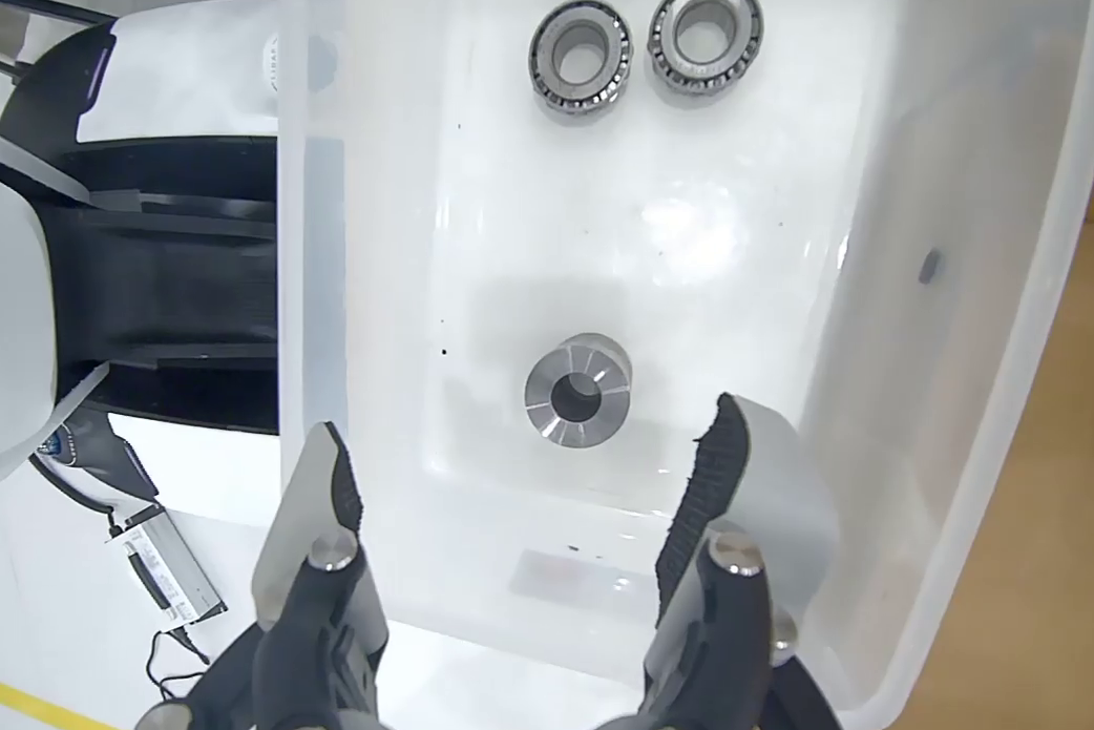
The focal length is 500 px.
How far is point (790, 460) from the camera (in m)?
0.093
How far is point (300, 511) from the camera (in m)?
0.096
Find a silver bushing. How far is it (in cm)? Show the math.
Pixel: (576, 402)
Endpoints: (525, 390), (629, 390)
Size in the image = 629 - 525 = 104 px
Actual size ≈ 3.7 cm
Depth = focal length × actual size / size in the image = 500 × 3.7 / 104 = 17.8 cm
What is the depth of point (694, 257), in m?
0.200
